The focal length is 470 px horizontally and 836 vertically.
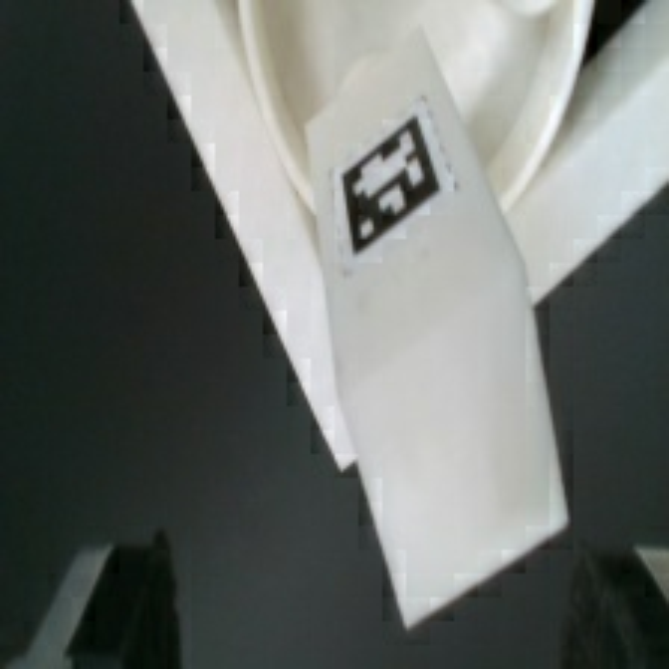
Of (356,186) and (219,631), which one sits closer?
(356,186)

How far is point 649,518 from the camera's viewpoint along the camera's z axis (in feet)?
0.70

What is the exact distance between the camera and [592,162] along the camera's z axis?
0.14m

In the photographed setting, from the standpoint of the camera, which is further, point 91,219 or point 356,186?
point 91,219

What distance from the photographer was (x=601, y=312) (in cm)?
18.8

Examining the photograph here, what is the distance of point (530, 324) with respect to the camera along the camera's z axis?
0.273 feet

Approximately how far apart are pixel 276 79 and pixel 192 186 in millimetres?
48

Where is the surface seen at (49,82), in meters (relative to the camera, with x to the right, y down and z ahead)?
(-0.107, -0.051, 0.174)

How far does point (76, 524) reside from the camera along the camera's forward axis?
22.5 centimetres

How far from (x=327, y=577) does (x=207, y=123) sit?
5.35 inches

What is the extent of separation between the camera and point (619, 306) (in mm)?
187

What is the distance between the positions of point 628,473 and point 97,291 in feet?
0.76

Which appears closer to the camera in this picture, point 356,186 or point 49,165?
point 356,186

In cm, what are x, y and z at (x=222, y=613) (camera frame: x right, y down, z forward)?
(-5.8, 8.0, 23.5)

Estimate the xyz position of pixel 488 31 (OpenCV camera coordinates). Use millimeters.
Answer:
(49, -55, 156)

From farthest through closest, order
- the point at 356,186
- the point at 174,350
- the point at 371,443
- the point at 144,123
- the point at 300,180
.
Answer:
the point at 174,350
the point at 144,123
the point at 300,180
the point at 356,186
the point at 371,443

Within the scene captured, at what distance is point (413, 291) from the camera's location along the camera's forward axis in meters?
0.09

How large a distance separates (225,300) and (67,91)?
71 millimetres

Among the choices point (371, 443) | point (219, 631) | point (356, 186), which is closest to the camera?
point (371, 443)

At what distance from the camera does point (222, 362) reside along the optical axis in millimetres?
200

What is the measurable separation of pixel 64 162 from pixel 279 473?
111 millimetres

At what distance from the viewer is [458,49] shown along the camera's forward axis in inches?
6.22

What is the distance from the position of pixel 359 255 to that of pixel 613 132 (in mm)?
92
